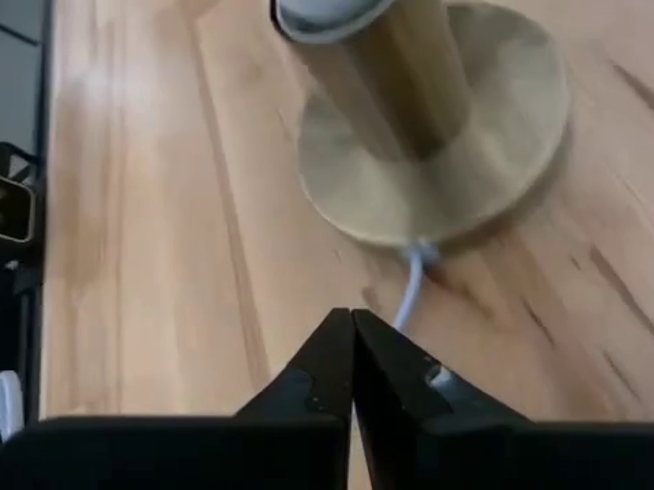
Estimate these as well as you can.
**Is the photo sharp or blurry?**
The photo is somewhat blurry, with soft edges on the objects and the wood grain.

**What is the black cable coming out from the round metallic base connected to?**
The cable by the round base is not black but pale, whitish-blue, and what it connects to can't be seen.

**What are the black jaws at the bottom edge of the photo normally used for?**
Gripping and holding objects

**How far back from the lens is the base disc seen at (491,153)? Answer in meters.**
0.152

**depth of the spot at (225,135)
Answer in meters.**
0.222

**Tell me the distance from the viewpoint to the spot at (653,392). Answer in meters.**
0.118

